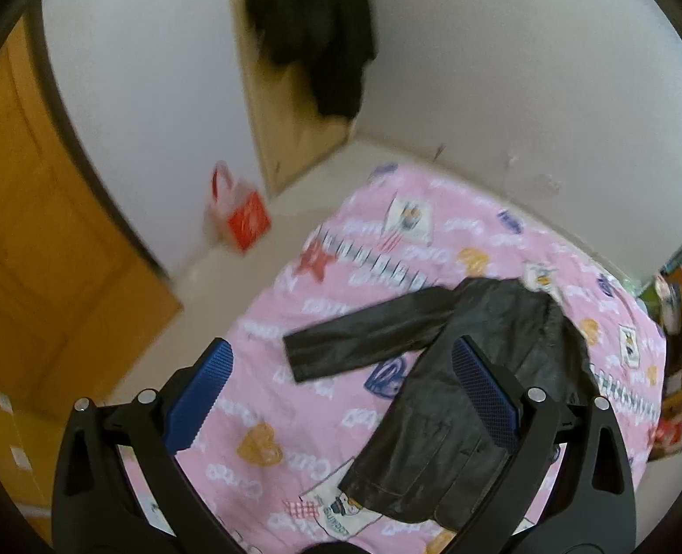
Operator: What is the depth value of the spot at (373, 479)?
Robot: Roughly 52.9 cm from the viewpoint.
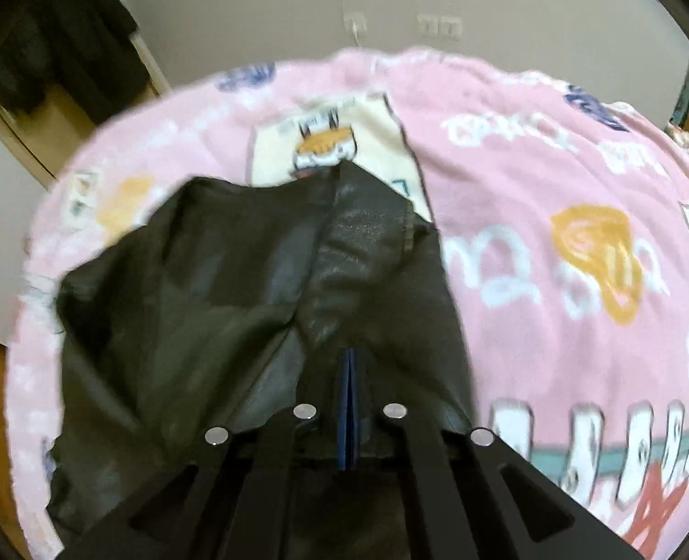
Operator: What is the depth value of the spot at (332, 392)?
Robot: Roughly 9.0 cm from the viewpoint.
